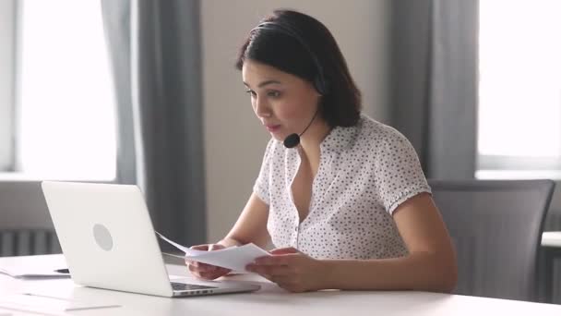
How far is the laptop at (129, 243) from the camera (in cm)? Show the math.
Endpoints: (41, 182), (259, 286)
Real span: about 40.1 cm
Span in pixels = sqrt((259 - 41)^2 + (286 - 182)^2) = 242 px
Focal length: about 940 px
Depth = focal length * real span / span in pixels = 940 * 40.1 / 242 = 155.8 cm
